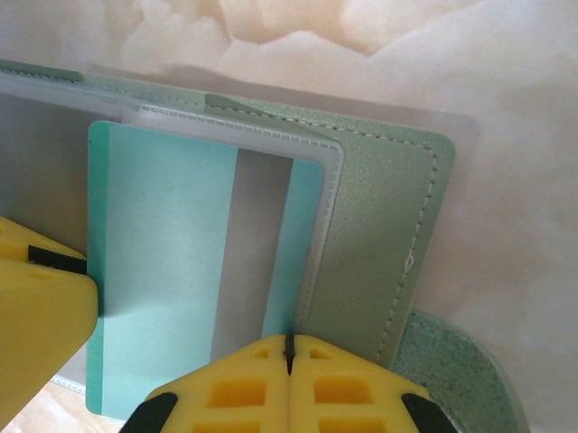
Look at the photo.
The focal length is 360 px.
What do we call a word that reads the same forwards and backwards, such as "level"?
A palindrome

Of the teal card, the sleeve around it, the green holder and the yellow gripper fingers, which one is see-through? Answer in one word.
Sleeve

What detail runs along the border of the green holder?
A line of stitching

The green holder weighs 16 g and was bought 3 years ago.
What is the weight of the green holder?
The green holder weighs 16 g.

Say the depth of the spot at pixel <534, 351>. Give it in centimeters.
8.0

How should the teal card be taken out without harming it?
Slide it out gently, without bending

